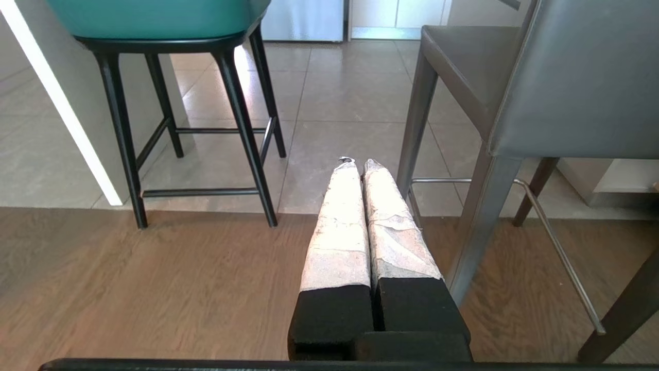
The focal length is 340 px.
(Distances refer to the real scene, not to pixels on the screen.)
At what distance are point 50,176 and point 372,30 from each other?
210.5 cm

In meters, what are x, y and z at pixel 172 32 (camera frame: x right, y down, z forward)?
(-0.312, -0.312, 0.653)

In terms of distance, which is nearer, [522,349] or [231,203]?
[522,349]

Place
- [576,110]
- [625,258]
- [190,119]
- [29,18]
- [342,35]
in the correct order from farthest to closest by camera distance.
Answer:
[342,35], [190,119], [625,258], [29,18], [576,110]

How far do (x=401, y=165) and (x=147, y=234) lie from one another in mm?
773

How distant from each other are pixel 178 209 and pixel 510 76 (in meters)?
1.018

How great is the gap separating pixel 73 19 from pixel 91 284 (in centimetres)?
63.5

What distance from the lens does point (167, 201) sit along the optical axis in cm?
111.3

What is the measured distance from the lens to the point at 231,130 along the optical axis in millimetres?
1211

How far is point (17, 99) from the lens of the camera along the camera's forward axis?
1.685 metres

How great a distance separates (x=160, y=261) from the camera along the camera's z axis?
0.929 metres

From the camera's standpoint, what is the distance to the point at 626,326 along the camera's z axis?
629 millimetres

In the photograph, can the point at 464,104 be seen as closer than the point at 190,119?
Yes

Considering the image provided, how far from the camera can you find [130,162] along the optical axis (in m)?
0.883

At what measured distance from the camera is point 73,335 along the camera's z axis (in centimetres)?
76.6

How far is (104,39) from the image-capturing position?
667 millimetres

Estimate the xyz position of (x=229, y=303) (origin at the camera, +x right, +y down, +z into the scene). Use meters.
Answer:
(-0.256, 0.283, 0.838)

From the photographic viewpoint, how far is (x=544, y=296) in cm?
85.7

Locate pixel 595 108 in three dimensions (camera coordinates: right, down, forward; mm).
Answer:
(284, -88, 357)

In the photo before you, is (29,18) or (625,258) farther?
(625,258)

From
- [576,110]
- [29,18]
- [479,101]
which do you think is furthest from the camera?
[29,18]

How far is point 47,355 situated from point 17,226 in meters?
0.508

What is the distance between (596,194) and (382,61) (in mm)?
1430
